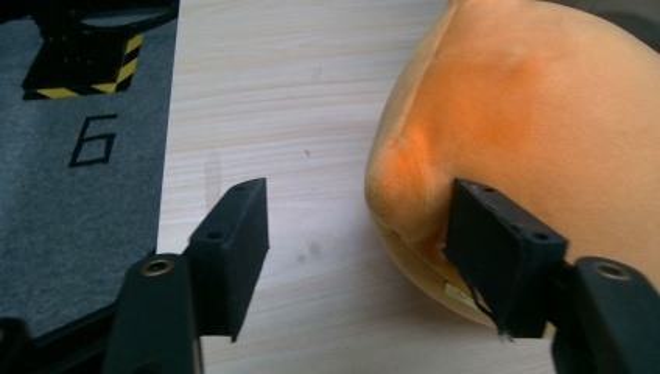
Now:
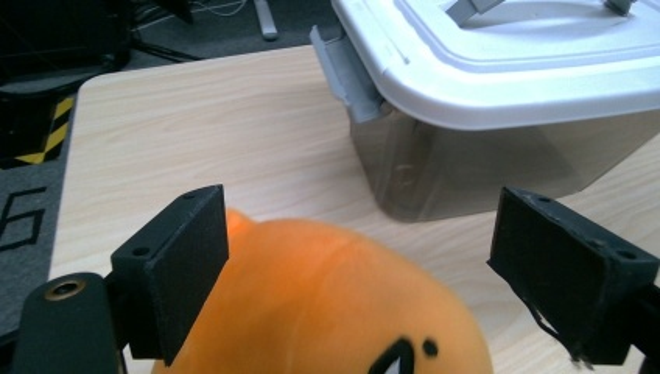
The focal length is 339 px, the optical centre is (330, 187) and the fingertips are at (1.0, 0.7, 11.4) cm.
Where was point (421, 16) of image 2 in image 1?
out of view
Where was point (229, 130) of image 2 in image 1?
[330, 12]
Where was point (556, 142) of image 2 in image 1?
out of view
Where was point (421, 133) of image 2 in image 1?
out of view
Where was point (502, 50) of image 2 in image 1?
out of view
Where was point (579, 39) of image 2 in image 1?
out of view
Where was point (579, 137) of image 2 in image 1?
out of view
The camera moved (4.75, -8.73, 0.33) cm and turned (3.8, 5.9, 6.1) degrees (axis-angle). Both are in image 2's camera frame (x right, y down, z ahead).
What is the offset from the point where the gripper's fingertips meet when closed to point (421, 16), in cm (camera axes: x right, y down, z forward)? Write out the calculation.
In image 1: out of view, so can't triangulate
Estimated depth ≈ 20.3 cm
Right of the camera = (x − centre x) × depth ÷ focal length = (421 − 330) × 20.3 ÷ 339 = 5.4 cm
Down from the camera = (y − centre y) × depth ÷ focal length = (16 − 187) × 20.3 ÷ 339 = -10.2 cm
Offset = (right, down, depth) − fingertips = (5.4, -10.2, 20.3) − (1.0, 0.7, 11.4) = (4.4, -10.9, 8.9) cm
Between the fingers? no
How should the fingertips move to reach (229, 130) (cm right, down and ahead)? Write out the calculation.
In image 1: (330, 12)
Lens distortion: small
Corrected for the turn = (330, 12) rotated by (-3.8, -5.9, -6.1) degrees = (279, 41)
Parallax in y = 41 − 130 = -89 px
Pixels from centre = 41 − 187 = -146 px
Depth = (focal length × move down − pixels from centre × move ahead) ÷ parallax = (339 × (-8.73) − (-146) × 0.33) ÷ (-89) = (-2959.47 − (-48.18)) ÷ (-89) = -2911.29 ÷ (-89) = 32.7 cm
Right of the camera = (x − centre x) × depth ÷ focal length = (229 − 330) × 32.7 ÷ 339 = -9.7 cm
Down from the camera = (y − centre y) × depth ÷ focal length = (130 − 187) × 32.7 ÷ 339 = -5.5 cm
Offset = (right, down, depth) − fingertips = (-9.7, -5.5, 32.7) − (1.0, 0.7, 11.4) = (-10.7, -6.2, 21.3) cm
Between the fingers? no
